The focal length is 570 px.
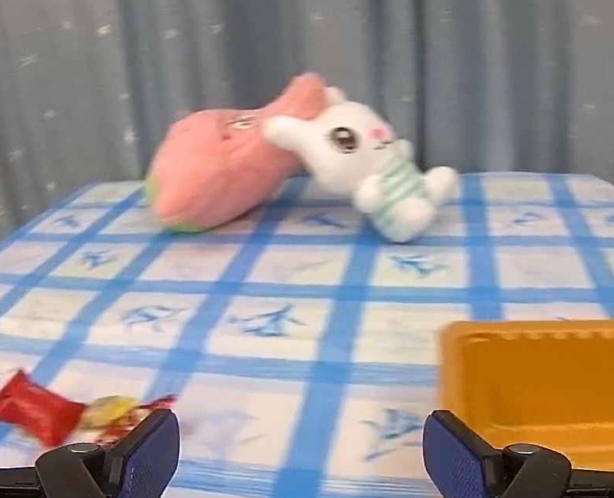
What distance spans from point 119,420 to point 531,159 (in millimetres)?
654

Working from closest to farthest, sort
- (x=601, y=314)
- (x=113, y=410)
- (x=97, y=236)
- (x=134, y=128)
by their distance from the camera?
(x=113, y=410) < (x=601, y=314) < (x=97, y=236) < (x=134, y=128)

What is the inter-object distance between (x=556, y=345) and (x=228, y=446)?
0.688ft

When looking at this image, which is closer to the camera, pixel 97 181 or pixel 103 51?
pixel 103 51

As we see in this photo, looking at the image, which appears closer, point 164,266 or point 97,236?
point 164,266

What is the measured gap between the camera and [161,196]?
581 millimetres

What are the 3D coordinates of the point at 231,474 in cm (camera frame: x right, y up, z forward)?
(-4.5, -13.3, 32.8)

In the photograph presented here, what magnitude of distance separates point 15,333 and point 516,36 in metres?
0.684

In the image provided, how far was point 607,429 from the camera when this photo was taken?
12.59 inches

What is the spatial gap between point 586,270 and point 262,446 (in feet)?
1.108

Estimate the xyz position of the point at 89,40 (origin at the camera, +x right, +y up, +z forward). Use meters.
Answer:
(-0.332, 0.325, 0.818)

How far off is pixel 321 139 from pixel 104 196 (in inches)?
16.30

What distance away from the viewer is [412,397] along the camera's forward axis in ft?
1.230

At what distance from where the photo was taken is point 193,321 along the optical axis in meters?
0.479

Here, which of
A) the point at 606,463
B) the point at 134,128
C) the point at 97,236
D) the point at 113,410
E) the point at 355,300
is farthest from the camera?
the point at 134,128

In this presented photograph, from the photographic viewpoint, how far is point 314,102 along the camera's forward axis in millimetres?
577

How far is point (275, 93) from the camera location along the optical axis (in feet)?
2.904

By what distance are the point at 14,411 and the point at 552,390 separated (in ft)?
1.150

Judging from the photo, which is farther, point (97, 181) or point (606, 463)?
point (97, 181)

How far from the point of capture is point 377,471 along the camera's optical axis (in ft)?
1.049

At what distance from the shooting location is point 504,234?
57.7 cm

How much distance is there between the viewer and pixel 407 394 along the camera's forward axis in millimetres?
377

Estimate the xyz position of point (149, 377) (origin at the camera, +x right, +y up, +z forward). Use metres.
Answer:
(-0.118, -0.096, 0.420)
